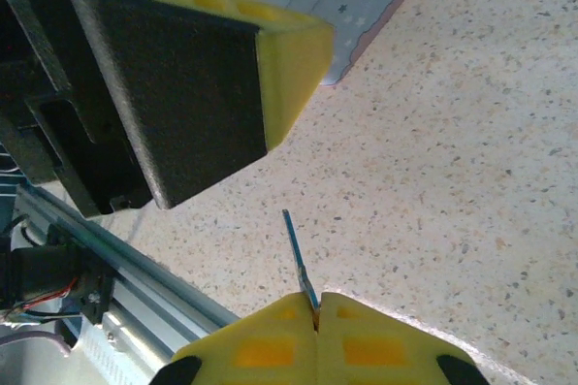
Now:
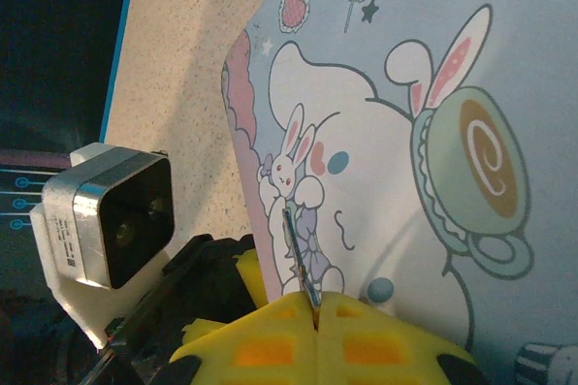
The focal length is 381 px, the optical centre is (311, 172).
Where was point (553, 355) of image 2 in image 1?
out of view
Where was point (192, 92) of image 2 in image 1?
hidden
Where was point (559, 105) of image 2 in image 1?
out of view
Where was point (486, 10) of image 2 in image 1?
out of view
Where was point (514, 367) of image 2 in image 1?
out of view
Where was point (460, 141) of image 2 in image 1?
out of view
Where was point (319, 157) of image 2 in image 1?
out of view
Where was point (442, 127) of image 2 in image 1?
out of view
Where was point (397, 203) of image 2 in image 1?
out of view
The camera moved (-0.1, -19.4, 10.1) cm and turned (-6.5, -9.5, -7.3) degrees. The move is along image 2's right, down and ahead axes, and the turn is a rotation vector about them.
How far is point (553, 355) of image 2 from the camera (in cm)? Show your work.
Match in image 1: out of view, so can't triangulate
Depth by eye ≈ 6.7 cm
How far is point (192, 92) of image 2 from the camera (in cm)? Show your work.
Match in image 1: hidden, so can't triangulate
Depth by eye ≈ 35.4 cm
